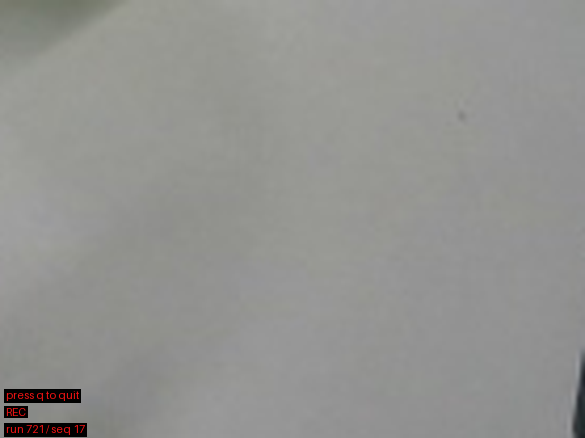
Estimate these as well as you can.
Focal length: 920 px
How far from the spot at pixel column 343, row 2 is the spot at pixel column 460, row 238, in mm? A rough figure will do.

66 mm

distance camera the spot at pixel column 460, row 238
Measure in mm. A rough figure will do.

210 mm

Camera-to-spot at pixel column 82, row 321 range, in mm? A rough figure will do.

162 mm

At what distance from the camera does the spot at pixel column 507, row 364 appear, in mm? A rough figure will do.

198 mm

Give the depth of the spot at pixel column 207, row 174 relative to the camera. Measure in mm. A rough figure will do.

190 mm

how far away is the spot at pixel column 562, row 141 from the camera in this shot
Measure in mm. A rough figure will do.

240 mm

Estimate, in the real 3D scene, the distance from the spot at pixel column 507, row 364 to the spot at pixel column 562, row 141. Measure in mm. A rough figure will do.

69 mm

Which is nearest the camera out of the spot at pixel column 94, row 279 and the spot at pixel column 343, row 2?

the spot at pixel column 94, row 279

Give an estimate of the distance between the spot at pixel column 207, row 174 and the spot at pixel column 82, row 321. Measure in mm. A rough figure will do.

44 mm

